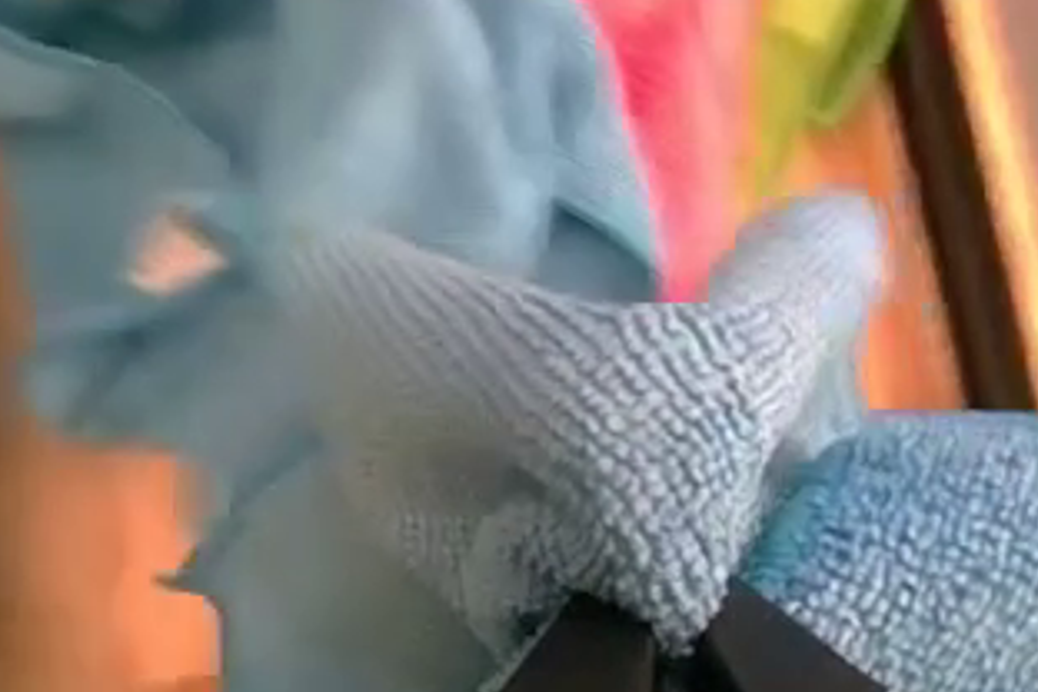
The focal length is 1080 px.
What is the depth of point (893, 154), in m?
0.366
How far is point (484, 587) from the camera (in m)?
0.104
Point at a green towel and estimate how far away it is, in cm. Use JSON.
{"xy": [820, 54], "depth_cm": 34.0}
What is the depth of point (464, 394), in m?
0.105
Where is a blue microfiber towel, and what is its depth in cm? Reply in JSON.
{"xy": [251, 71], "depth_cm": 27.5}
